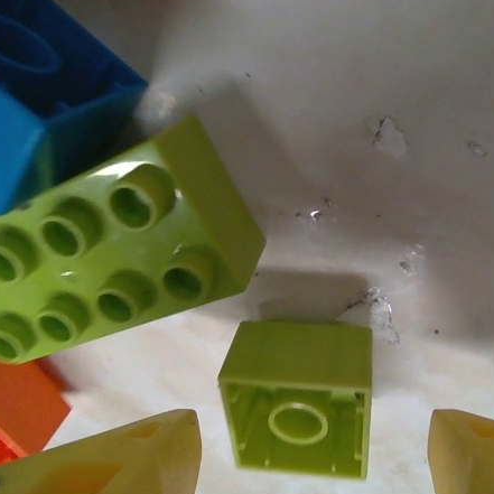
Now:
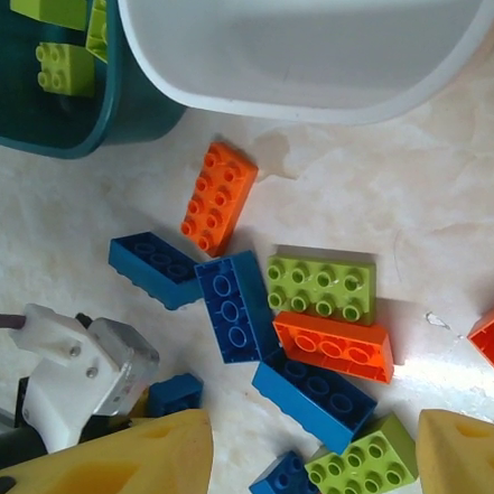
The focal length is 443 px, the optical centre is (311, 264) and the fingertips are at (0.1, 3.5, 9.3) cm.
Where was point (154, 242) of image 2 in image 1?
out of view
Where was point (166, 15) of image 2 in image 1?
out of view
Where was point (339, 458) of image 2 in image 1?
[18, 233]
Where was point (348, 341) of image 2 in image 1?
out of view
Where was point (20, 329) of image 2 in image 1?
out of view
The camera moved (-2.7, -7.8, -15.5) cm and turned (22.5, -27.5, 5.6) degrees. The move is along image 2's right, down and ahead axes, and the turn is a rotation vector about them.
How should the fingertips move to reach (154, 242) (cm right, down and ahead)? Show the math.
Same point in image 1: out of view, so can't triangulate
Depth ≈ 30.4 cm
Right of the camera = (x - centre x) · depth / focal length = (154 - 311) · 30.4 / 443 = -10.8 cm
Down from the camera = (y - centre y) · depth / focal length = (242 - 264) · 30.4 / 443 = -1.5 cm
Offset = (right, down, depth) - fingertips = (-10.8, -1.5, 30.4) - (0.1, 3.5, 9.3) = (-10.9, -5.0, 21.1) cm
Between the fingers? no
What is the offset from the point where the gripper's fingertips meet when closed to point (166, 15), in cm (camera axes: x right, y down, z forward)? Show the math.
Same point in image 1: out of view, so can't triangulate
Depth ≈ 20.4 cm
Right of the camera ≈ -6.8 cm
Down from the camera ≈ -11.7 cm
Offset = (right, down, depth) - fingertips = (-6.8, -11.7, 20.4) - (0.1, 3.5, 9.3) = (-6.9, -15.2, 11.1) cm
Between the fingers? no
